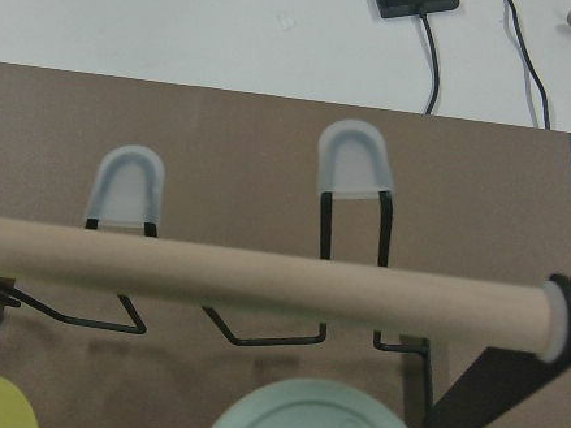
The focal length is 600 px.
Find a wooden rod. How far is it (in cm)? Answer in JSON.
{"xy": [402, 302], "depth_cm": 12.6}
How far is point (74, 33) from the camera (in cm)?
56.9
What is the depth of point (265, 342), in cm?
29.8
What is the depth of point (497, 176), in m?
0.348
